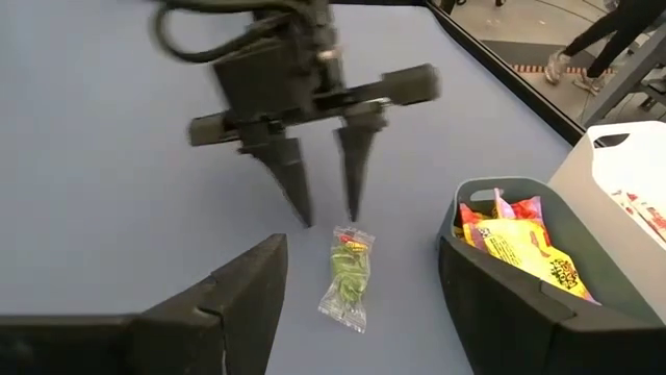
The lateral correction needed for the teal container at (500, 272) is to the right.
